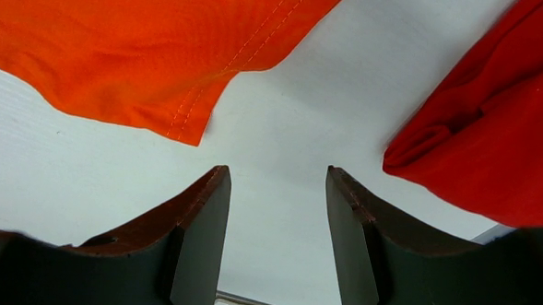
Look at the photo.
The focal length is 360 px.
[request] How distant is the cloth located at [489, 143] from the gripper fingertips? [centimeters]
[reply] 12.1
